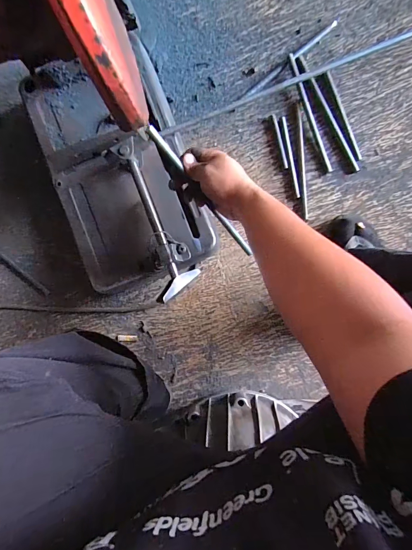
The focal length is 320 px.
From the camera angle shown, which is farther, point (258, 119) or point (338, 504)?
point (258, 119)

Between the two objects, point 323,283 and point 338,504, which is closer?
point 338,504

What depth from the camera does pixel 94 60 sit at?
0.232 m

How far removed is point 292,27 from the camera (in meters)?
0.642

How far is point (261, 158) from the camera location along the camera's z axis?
2.144 ft

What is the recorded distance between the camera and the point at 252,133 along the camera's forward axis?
0.654 meters

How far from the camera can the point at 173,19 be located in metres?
0.661

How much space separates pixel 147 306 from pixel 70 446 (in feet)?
1.234

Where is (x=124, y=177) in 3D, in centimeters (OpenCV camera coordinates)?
(-15.4, -18.5, 60.1)

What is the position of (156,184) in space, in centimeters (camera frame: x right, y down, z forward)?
(-9.1, -16.7, 58.8)

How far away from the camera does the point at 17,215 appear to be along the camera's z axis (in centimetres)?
68.4

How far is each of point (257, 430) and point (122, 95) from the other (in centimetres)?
53.8

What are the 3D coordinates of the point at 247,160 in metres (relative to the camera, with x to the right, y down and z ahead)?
(0.086, -0.235, 0.655)

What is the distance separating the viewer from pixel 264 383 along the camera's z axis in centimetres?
65.2

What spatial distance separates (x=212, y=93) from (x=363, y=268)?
0.530 meters

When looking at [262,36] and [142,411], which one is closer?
[142,411]

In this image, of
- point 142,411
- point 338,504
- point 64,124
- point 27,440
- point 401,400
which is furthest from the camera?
point 64,124

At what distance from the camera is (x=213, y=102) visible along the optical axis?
2.155ft

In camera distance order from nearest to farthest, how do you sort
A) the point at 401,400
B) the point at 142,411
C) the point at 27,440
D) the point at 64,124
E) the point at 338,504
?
the point at 338,504 < the point at 401,400 < the point at 27,440 < the point at 142,411 < the point at 64,124

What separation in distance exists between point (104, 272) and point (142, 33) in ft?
1.660

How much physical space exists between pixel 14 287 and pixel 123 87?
1.922ft

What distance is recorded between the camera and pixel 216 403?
631 millimetres

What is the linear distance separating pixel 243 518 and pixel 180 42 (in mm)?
790
